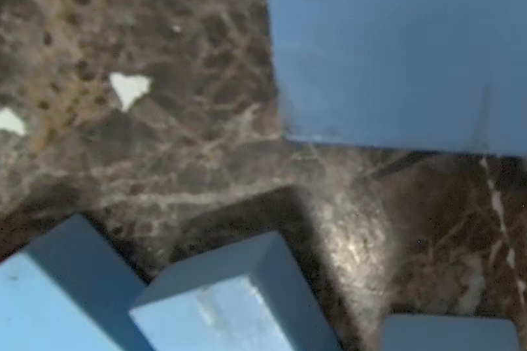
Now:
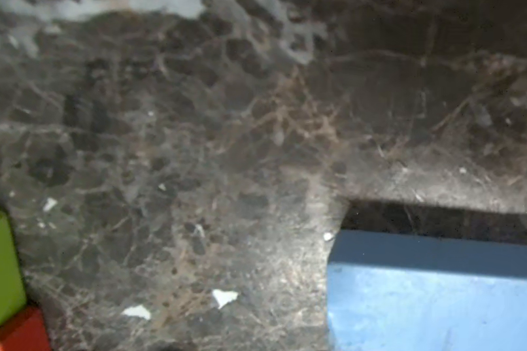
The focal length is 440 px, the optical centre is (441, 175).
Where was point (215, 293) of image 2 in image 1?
[115, 81]
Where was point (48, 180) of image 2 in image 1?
out of view
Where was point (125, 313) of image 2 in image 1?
out of view
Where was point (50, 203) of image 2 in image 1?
out of view
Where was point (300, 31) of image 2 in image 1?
out of view
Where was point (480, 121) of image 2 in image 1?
out of view
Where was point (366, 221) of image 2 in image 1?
out of view
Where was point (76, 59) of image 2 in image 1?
out of view
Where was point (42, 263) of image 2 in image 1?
out of view
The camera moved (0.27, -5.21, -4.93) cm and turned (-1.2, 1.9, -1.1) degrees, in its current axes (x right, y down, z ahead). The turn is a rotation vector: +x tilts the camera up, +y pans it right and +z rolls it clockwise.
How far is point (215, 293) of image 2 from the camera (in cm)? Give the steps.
Match in image 1: (115, 81)
Lens distortion: small, but non-square pixels can throw off triangulation
Depth ≈ 13.0 cm
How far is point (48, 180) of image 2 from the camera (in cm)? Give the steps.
Match in image 1: out of view, so can't triangulate
Depth ≈ 11.6 cm
